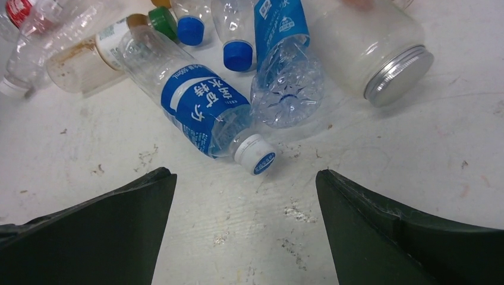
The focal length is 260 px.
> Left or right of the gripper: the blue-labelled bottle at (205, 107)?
Left.
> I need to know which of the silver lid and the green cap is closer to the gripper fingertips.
The silver lid.
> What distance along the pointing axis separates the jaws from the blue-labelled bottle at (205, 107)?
About 77 millimetres.
